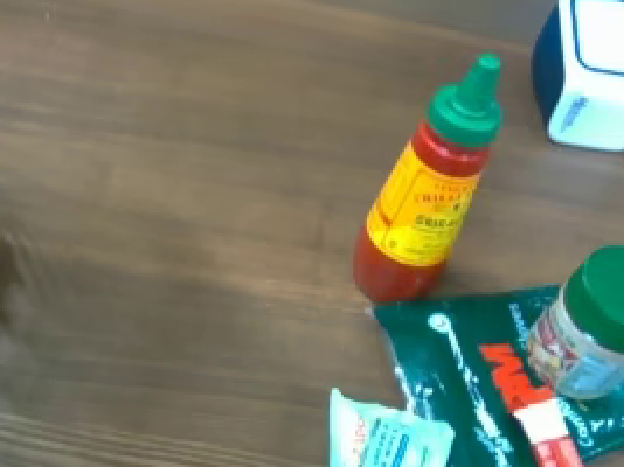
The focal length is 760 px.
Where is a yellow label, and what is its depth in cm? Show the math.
Position in the image: (419, 211)
Edge pixels: (381, 190), (459, 229)
Apparent size = sqrt((459 - 381)^2 + (229 - 190)^2) = 87 px
Physical size ≈ 5.4 cm
Distance from the camera = focal length * physical size / apparent size = 760 * 5.4 / 87 = 47.2 cm
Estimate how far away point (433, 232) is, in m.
0.47
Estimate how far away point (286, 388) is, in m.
0.47
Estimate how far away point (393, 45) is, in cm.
71.8
